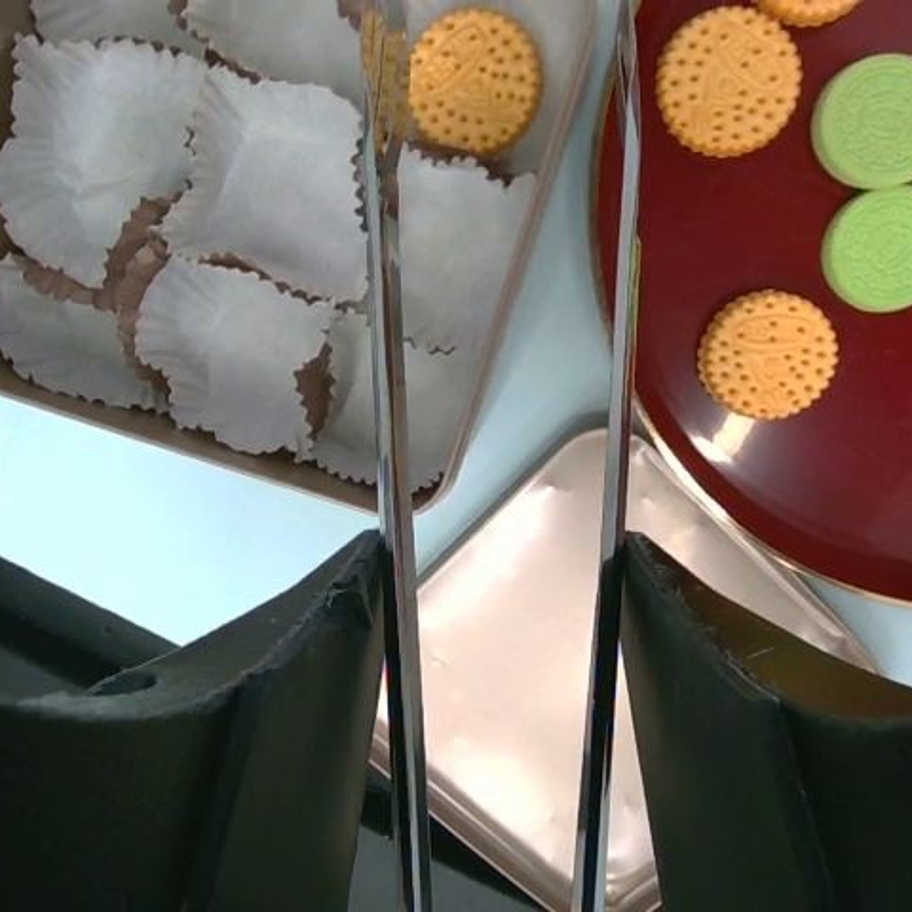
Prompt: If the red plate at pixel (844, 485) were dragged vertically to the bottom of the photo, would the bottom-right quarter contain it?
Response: yes

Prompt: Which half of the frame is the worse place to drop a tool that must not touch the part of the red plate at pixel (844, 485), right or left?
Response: right

